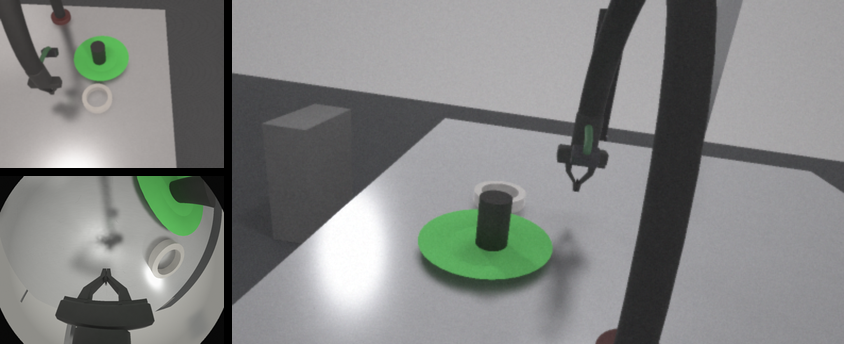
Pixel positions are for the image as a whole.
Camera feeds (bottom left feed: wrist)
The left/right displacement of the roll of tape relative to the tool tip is 4.2 inches to the right.
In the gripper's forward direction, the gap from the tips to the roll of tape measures 1.0 inches.
